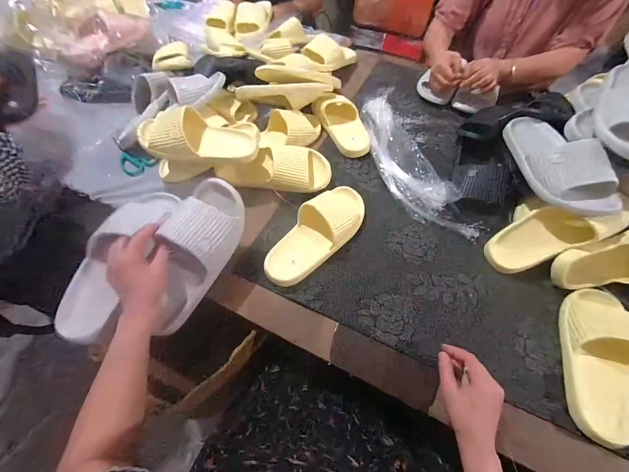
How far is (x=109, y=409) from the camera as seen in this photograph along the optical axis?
36.7cm

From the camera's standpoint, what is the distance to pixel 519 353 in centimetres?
48.0

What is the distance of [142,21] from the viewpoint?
841 mm

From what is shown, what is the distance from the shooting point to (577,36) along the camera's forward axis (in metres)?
0.788

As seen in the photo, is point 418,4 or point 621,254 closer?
point 621,254

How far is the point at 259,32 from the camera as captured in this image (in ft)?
3.230

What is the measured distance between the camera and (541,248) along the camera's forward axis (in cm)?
52.5

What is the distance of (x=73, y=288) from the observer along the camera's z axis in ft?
1.422

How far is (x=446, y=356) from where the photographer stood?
0.433 meters

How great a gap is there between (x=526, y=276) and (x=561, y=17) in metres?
0.806

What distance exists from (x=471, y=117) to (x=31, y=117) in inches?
43.18

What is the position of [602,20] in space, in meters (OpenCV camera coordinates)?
(0.756, -0.564, 0.738)

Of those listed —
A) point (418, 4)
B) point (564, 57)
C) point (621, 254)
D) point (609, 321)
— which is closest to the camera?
point (609, 321)

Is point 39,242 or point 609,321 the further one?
point 39,242

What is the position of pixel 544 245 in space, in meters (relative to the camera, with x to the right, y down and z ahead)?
(0.428, 0.017, 0.524)

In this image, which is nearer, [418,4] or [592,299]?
[592,299]

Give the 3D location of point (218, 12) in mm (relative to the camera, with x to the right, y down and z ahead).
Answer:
(-345, -805, 1011)

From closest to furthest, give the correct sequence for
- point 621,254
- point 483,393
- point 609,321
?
1. point 483,393
2. point 609,321
3. point 621,254

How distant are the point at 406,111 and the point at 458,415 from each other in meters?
0.722

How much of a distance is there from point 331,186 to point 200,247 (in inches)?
12.72

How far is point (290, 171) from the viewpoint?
0.609 metres

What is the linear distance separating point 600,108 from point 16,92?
1189 mm

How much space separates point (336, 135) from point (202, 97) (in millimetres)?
347
